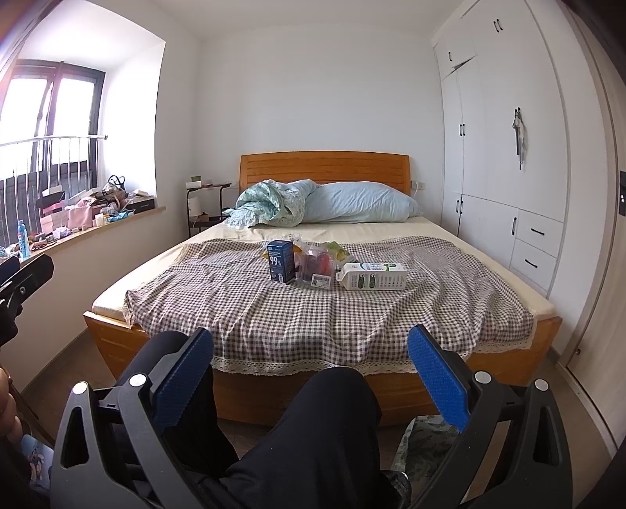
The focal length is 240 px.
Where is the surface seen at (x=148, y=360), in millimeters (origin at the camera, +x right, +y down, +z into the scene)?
(-278, 171, 315)

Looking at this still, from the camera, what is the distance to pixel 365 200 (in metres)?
1.702

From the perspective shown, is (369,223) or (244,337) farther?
(369,223)

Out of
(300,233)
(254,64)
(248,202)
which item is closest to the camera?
(300,233)

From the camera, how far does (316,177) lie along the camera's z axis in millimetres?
2254

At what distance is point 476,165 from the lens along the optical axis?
5.212ft

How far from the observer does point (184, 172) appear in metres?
2.151

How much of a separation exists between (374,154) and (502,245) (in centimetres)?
148.5

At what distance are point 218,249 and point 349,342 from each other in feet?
2.637

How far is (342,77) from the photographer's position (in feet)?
6.496

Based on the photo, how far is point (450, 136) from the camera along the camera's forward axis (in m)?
1.964

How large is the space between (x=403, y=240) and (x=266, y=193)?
0.927 meters

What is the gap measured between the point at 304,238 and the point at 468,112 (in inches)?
74.78

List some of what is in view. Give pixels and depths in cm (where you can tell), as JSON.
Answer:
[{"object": "patterned bag", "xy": [427, 446], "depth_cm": 50.2}, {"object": "dark blue box", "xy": [280, 261], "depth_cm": 74.5}, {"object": "clear plastic package", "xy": [318, 269]}, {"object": "checked cloth", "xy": [274, 313], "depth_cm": 60.6}]

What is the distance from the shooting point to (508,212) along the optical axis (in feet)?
4.070

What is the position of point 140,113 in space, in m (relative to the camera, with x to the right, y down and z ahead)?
(-1.587, -1.356, 1.500)

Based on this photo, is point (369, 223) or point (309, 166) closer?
point (369, 223)

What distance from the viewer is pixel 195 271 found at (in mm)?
859
